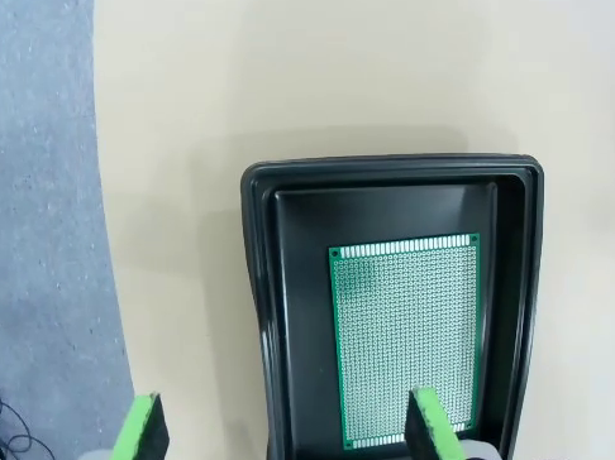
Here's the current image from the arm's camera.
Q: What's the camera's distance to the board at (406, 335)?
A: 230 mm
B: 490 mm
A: A
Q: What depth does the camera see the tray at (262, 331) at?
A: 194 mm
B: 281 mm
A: A
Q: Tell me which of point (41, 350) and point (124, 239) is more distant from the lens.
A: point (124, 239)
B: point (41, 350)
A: B
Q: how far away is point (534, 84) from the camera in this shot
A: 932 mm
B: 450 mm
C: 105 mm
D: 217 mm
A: D
